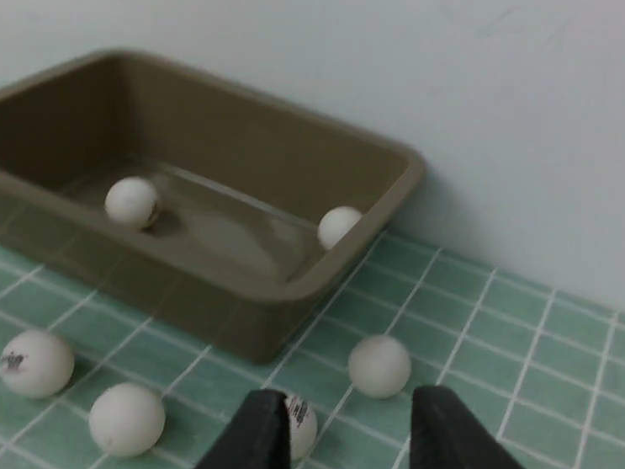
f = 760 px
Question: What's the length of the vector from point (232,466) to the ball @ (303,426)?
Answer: 34.5 centimeters.

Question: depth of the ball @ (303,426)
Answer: 42.6 centimeters.

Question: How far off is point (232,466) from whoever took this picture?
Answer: 9.0 centimeters.

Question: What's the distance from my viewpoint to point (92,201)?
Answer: 63.9 centimeters.

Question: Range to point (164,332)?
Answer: 51.6 centimeters.

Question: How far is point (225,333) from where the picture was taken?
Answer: 48.8 centimeters.

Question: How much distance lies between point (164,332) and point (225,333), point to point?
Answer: 5.2 centimeters.

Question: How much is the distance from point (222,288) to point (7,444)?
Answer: 14.8 centimeters.

